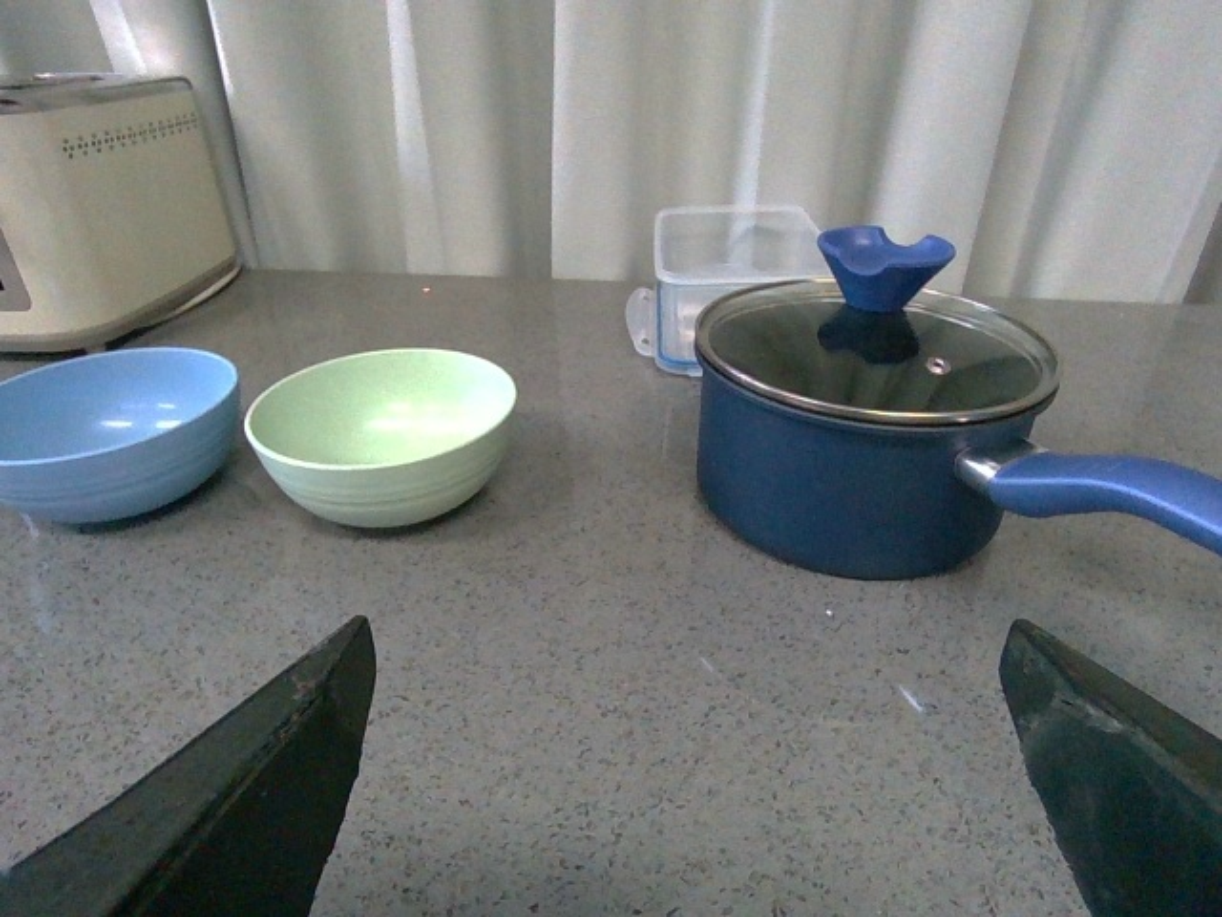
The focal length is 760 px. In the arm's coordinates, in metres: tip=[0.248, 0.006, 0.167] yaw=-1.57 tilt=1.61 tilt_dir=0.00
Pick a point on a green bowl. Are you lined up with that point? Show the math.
Green bowl: pixel (384, 438)
Spot straight below the gripper: below the image
Gap right in the image ≈ -0.146 m
Gap up in the image ≈ 0.320 m
Image right, in the arm's axes = (cos(yaw), sin(yaw)) = (cos(-1.57), sin(-1.57)) = (0.001, -1.000)
Image up, in the arm's axes = (-sin(yaw), cos(yaw)) = (1.000, 0.001)
Move = gap right × image right + gap up × image up = -0.146 × (0.001, -1.000) + 0.320 × (1.000, 0.001) = (0.320, 0.146) m
New position = tip + move = (0.248, 0.006) + (0.320, 0.146) = (0.568, 0.152) m
Distance to move = √(0.320² + 0.146²) = 0.352 m
Lined up (within 0.02 m)? 0.352 ≥ 0.02, so no
